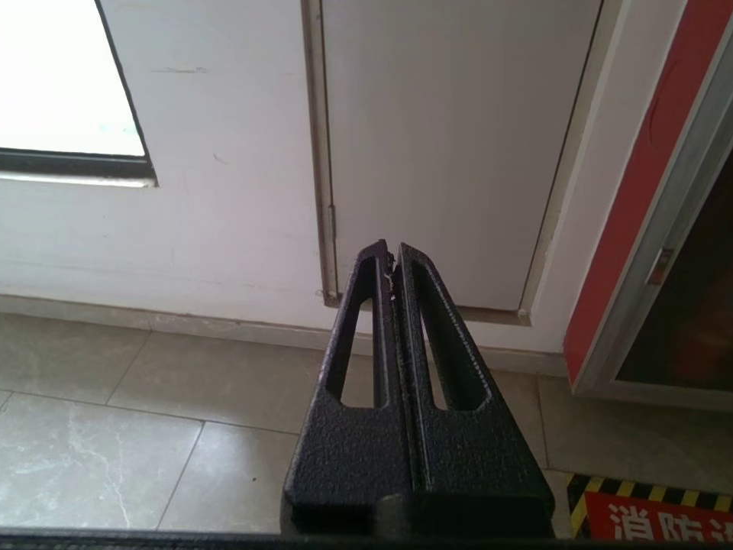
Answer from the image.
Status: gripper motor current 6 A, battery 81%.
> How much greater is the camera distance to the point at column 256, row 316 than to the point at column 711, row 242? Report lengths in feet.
Approximately 1.9 ft.
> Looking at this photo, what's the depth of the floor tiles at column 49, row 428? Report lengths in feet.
The depth is 4.3 ft.
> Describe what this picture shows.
A black gripper points toward a white wall with a closed pale panel door, above a grey tiled floor, with a red-and-silver framed cabinet on the right.
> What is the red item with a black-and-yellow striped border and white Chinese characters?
It is a fire-safety floor marking.
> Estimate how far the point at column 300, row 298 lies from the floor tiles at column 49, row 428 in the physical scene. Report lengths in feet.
It's about 2.6 ft.
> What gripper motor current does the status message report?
The gripper motor current is 6 A.
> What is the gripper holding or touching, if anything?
Nothing, it is empty
